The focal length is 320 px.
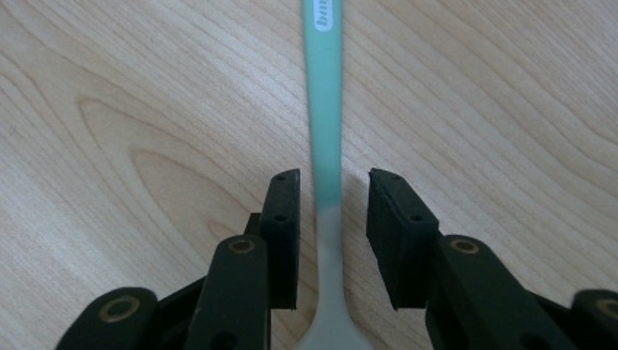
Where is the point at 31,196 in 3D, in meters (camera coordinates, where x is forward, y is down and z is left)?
(0.118, 0.008, 0.104)

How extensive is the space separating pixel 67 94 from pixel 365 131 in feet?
0.38

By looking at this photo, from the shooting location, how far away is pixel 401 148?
124mm

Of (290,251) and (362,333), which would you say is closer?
(290,251)

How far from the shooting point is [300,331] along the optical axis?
0.396 feet

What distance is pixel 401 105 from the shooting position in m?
0.12

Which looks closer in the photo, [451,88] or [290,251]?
[290,251]

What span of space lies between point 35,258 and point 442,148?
0.526ft

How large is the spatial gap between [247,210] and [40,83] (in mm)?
93

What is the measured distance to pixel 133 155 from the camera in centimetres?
12.0

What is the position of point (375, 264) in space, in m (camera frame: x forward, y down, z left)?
(0.122, 0.035, -0.026)

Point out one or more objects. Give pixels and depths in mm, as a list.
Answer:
- slim green-and-white plastic toothbrush (325, 115): 119 mm

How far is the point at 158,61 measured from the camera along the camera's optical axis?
0.12m

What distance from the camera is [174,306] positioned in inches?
2.48

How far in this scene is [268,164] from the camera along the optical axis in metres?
0.12

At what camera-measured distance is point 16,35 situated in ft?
0.40

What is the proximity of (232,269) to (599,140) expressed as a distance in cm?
15.1
